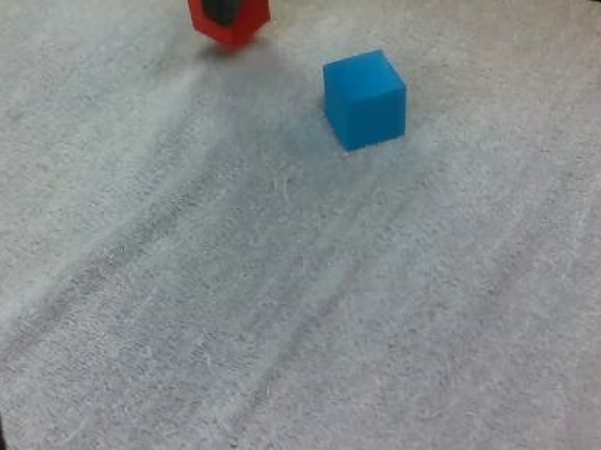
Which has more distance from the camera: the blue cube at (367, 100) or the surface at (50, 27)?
the surface at (50, 27)
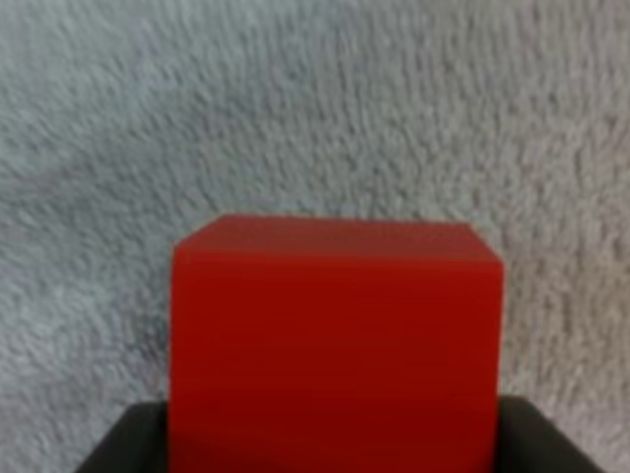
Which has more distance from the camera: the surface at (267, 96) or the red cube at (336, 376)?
the surface at (267, 96)
